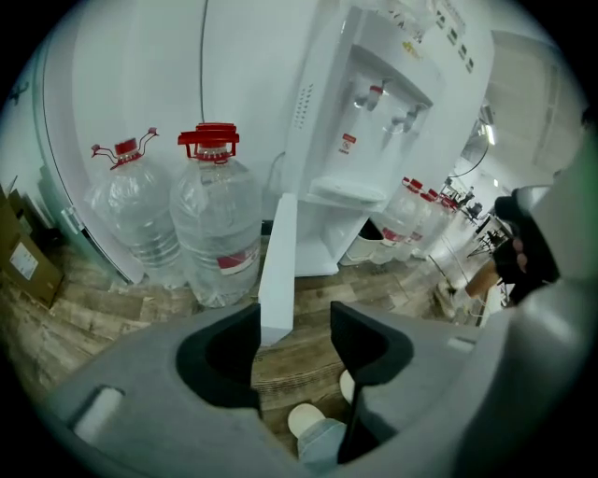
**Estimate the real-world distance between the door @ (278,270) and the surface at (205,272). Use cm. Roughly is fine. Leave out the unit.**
34

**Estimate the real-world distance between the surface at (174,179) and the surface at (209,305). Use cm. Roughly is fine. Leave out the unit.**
43

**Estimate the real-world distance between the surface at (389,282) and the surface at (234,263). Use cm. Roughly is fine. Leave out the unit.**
81

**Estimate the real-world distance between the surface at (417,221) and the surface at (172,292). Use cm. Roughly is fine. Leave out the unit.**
116

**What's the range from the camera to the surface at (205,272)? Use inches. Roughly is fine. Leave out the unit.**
14

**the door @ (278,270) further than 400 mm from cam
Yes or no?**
No.

